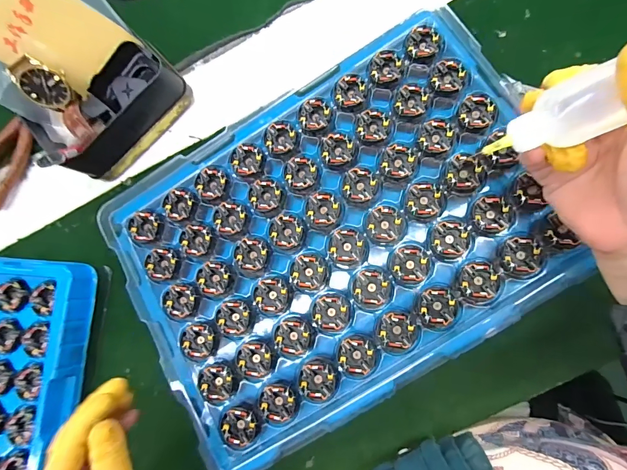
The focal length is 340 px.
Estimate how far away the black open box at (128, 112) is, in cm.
34.7
